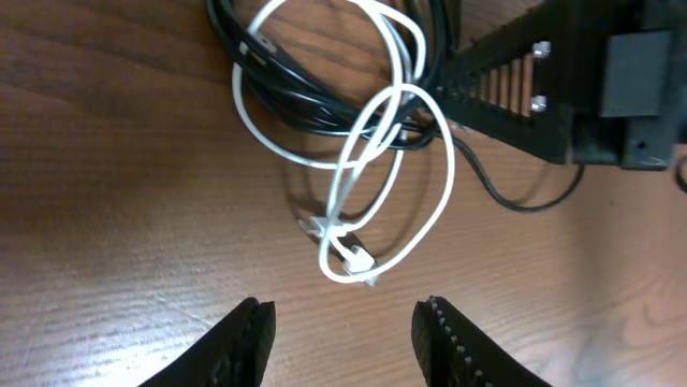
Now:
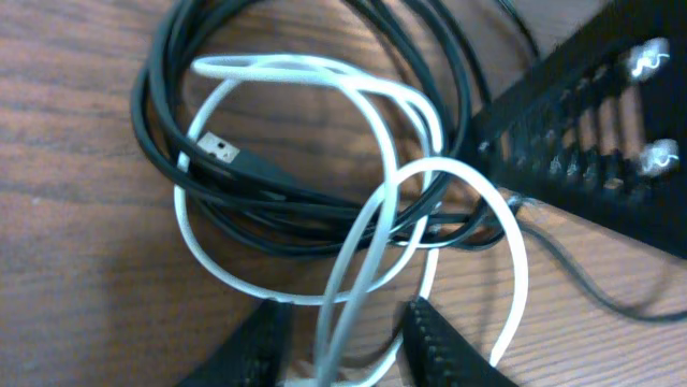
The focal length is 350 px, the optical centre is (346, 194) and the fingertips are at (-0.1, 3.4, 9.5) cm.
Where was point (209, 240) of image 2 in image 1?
[253, 115]
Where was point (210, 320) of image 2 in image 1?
[257, 171]
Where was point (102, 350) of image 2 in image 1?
[189, 179]
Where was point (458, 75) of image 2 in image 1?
[436, 26]
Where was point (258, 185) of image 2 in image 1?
[290, 76]
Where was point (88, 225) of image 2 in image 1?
[174, 91]
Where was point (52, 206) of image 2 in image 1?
[149, 73]
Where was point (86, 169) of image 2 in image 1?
[171, 47]
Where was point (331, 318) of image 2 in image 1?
[342, 178]
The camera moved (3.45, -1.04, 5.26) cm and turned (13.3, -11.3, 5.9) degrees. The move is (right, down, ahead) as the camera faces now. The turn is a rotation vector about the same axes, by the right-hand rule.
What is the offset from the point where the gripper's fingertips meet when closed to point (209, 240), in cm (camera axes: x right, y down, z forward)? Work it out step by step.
Same point in image 1: (253, 115)
Lens distortion: small
Corrected for the turn = (253, 115) rotated by (-13.3, 11.3, -5.9) degrees = (322, 205)
Parallax in x = 322 - 209 = 113 px
Pixels from centre = 322 - 346 = -24 px
Depth = (focal length * move right - pixels from centre * move ahead) / parallax = (350 * 3.45 - (-24) * 5.26) / 113 = (1207.5 - (-126.24)) / 113 = 1333.74 / 113 = 11.8 cm
Right of the camera = (x - centre x) * depth / focal length = (209 - 346) * 11.8 / 350 = -4.6 cm
Down from the camera = (y - centre y) * depth / focal length = (240 - 194) * 11.8 / 350 = 1.6 cm
Offset = (right, down, depth) - fingertips = (-4.6, 1.6, 11.8) - (-0.1, 3.4, 9.5) = (-4.5, -1.8, 2.3) cm
Between the fingers? no
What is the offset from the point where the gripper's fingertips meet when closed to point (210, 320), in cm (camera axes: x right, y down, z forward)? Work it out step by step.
Same point in image 1: (257, 171)
Lens distortion: small
Corrected for the turn = (257, 171) rotated by (-13.3, 11.3, -5.9) degrees = (330, 258)
Parallax in x = 330 - 210 = 120 px
Pixels from centre = 330 - 346 = -16 px
Depth = (focal length * move right - pixels from centre * move ahead) / parallax = (350 * 3.45 - (-16) * 5.26) / 120 = (1207.5 - (-84.16)) / 120 = 1291.66 / 120 = 10.8 cm
Right of the camera = (x - centre x) * depth / focal length = (210 - 346) * 10.8 / 350 = -4.2 cm
Down from the camera = (y - centre y) * depth / focal length = (320 - 194) * 10.8 / 350 = 3.9 cm
Offset = (right, down, depth) - fingertips = (-4.2, 3.9, 10.8) - (-0.1, 3.4, 9.5) = (-4.1, 0.5, 1.3) cm
Between the fingers? maybe
